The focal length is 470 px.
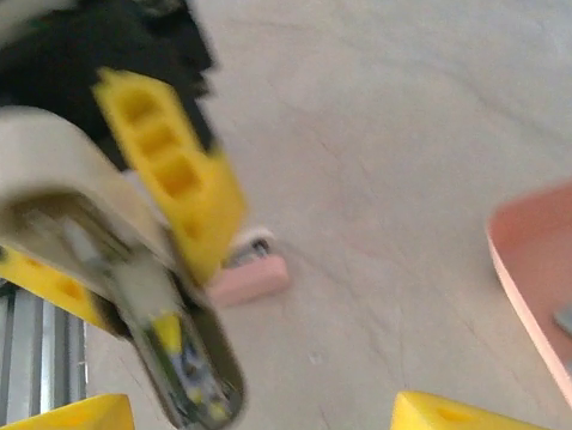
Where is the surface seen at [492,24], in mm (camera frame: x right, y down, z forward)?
(177, -163, 424)

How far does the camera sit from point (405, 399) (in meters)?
0.085

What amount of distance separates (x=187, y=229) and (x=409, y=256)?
214 mm

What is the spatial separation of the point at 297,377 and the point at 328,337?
32 mm

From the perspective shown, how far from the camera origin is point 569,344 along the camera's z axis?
254mm

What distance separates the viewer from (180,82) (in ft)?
0.447

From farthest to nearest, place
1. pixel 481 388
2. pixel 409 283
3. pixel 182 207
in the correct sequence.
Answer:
pixel 409 283, pixel 481 388, pixel 182 207

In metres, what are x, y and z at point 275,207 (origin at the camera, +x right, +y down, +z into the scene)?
(-0.008, -0.005, 0.370)

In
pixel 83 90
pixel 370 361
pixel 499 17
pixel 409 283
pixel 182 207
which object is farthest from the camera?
pixel 499 17

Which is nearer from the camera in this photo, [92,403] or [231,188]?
[92,403]

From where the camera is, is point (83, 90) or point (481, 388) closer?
point (83, 90)

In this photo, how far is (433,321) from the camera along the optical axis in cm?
28.4

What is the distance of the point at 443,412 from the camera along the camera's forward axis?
0.079 meters

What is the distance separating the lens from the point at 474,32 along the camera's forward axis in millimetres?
425

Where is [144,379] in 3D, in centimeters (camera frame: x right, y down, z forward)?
(-9.8, 11.3, 31.3)

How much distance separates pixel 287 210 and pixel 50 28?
24.1cm

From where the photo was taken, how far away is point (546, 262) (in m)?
0.284

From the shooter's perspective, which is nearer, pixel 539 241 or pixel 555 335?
pixel 555 335

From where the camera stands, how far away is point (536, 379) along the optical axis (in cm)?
25.1

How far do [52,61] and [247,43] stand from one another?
0.403 meters

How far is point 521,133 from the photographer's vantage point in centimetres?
34.7

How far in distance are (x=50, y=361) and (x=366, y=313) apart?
241mm

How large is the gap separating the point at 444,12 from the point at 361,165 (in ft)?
0.622
